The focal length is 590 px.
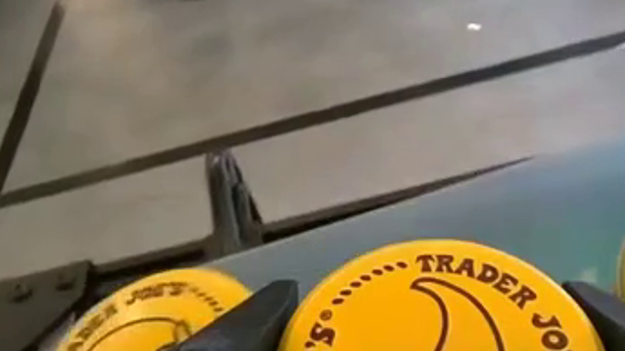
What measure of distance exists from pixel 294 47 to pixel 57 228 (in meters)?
0.930

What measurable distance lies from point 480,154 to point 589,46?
55.7cm

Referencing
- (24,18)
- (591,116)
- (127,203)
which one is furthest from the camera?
(24,18)

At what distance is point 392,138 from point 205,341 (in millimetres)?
1513

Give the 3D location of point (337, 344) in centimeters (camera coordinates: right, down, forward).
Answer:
(0.4, 2.4, 8.0)

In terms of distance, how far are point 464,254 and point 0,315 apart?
0.241 m

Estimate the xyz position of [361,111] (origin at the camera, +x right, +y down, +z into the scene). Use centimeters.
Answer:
(14.3, -18.0, 167.7)

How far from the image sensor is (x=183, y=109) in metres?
1.869

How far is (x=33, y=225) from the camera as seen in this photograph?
1620 millimetres

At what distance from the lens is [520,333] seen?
0.256 ft

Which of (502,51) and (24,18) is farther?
(24,18)

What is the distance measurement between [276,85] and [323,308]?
5.926 ft

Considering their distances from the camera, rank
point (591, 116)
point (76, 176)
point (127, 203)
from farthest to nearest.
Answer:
point (76, 176) → point (127, 203) → point (591, 116)

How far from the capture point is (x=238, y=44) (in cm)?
209.0

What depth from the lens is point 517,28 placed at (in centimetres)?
181.7

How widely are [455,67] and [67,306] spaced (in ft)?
5.290

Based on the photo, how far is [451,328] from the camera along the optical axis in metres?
0.080

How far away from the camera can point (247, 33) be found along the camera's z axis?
2.141 m

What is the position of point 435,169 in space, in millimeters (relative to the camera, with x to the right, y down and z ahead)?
(310, -15, 1450)

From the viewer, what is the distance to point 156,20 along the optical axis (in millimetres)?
2354

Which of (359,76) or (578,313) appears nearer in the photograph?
(578,313)

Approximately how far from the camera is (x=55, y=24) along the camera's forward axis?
2509 millimetres

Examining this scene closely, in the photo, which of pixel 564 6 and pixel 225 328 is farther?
pixel 564 6
